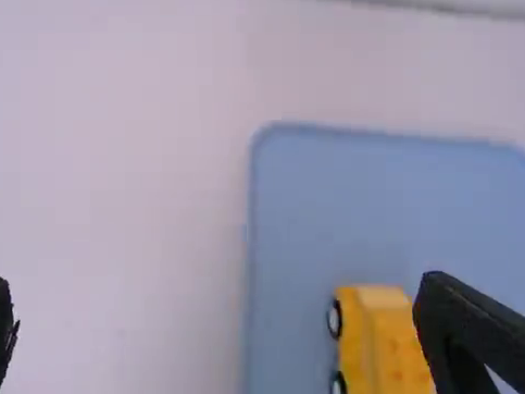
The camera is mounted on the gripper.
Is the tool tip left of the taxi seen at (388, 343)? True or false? True.
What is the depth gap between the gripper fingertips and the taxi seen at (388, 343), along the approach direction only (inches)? About 4.6 in.
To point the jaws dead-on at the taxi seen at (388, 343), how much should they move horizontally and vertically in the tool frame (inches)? Right by 4.3 in, then down by 6.3 in.
